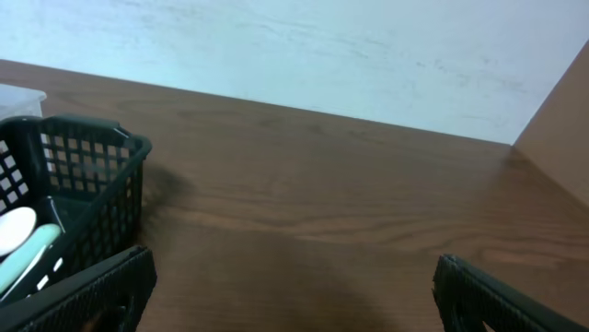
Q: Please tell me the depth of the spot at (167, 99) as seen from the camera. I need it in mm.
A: 545 mm
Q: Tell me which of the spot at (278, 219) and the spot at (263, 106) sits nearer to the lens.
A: The spot at (278, 219)
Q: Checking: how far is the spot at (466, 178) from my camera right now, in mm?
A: 501 mm
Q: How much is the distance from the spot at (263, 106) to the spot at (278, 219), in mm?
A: 312 mm
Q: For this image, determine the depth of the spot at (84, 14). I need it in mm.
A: 508 mm
